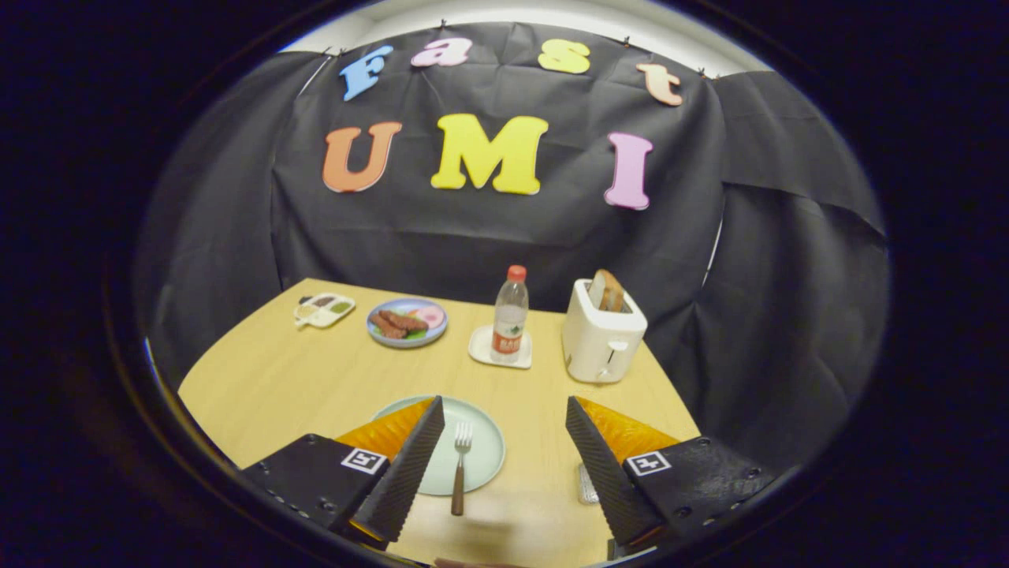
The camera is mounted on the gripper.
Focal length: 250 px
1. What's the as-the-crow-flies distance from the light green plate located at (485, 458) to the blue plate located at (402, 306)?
Somewhere around 498 mm.
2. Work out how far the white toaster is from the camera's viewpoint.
Its depth is about 422 mm.
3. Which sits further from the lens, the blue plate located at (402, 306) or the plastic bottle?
It would be the blue plate.
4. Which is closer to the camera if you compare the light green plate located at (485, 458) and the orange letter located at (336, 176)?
The light green plate.
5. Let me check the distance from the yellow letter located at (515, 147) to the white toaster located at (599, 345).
692 mm or so.
